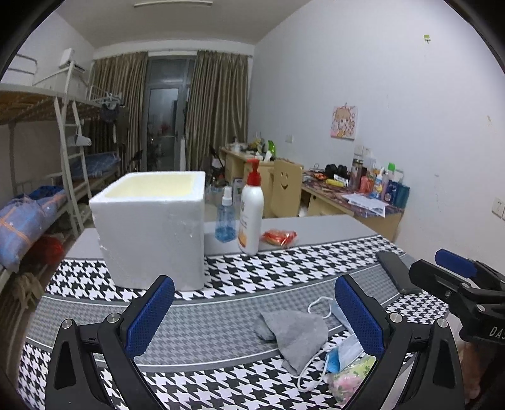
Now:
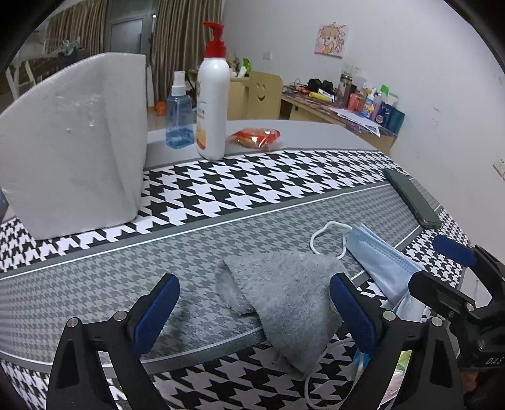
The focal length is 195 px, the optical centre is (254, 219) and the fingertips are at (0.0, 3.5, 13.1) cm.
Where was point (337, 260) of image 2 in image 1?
[324, 318]
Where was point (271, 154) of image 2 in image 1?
[289, 251]
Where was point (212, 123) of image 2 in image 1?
[251, 232]
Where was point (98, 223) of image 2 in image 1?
[177, 287]
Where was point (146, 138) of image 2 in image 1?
[203, 232]
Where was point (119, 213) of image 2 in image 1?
[193, 284]
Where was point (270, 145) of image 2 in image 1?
[289, 244]
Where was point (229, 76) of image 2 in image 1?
[262, 196]
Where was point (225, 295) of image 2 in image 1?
[259, 330]
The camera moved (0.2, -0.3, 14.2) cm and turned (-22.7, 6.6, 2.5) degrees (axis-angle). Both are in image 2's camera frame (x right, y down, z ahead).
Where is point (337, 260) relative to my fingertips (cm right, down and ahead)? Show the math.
Match in image 1: (324, 318)
Lens distortion: too large to triangulate
Depth ≈ 13.5 cm
Right of the camera ≈ 6.3 cm
Down from the camera ≈ 3.0 cm
Offset = (right, down, depth) − fingertips = (6.3, 3.0, 13.5) − (0.0, 3.5, 13.1) = (6.3, -0.5, 0.4) cm
Between the fingers? no
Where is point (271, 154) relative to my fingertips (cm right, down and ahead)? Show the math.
Match in image 1: (289, 251)
Lens distortion: too large to triangulate
Depth ≈ 29.9 cm
Right of the camera ≈ 2.8 cm
Down from the camera ≈ -10.4 cm
Offset = (right, down, depth) − fingertips = (2.8, -10.4, 29.9) − (0.0, 3.5, 13.1) = (2.8, -13.9, 16.8) cm
Between the fingers? no
